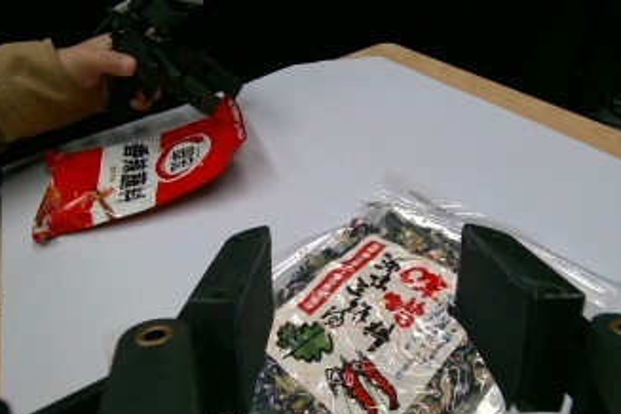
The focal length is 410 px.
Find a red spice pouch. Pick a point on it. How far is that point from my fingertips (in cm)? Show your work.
Where the fingertips would meet: pixel (364, 252), depth ≈ 11.2 cm
Red spice pouch: pixel (112, 181), depth ≈ 41.7 cm
Ahead = object depth - fingertip depth = 41.7 - 11.2 = 30.5 cm
Right of the fingertips ≈ -23.0 cm
Down from the fingertips ≈ -5.4 cm
Distance = sqrt(ahead^2 + right^2 + down^2) = sqrt(30.5^2 + (-23.0)^2 + (-5.4)^2) = 38.6 cm
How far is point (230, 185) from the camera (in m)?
0.406
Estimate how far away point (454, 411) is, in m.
0.213
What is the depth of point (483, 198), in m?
0.349
